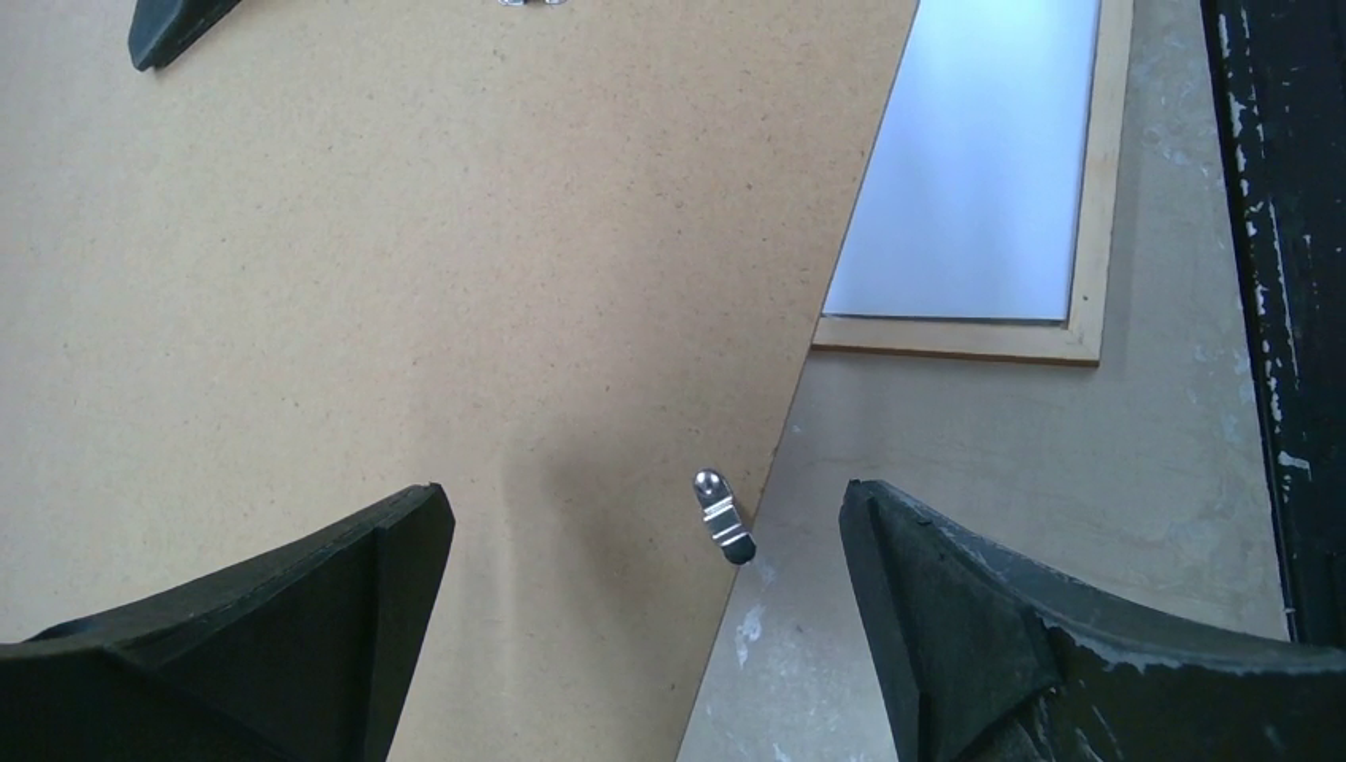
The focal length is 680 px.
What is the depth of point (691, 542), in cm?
14.1
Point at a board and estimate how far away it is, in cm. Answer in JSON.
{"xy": [397, 286], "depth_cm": 17.8}
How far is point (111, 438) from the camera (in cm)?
21.5
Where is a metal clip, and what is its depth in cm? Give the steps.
Position in the image: (718, 511)
Edges: (702, 469), (743, 564)
Size in pixels = √((743 - 702)² + (564 - 469)²) = 103 px
True size ≈ 2.1 cm
Distance = focal length × true size / size in pixels = 680 × 2.1 / 103 = 13.9 cm
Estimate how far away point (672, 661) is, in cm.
14.1
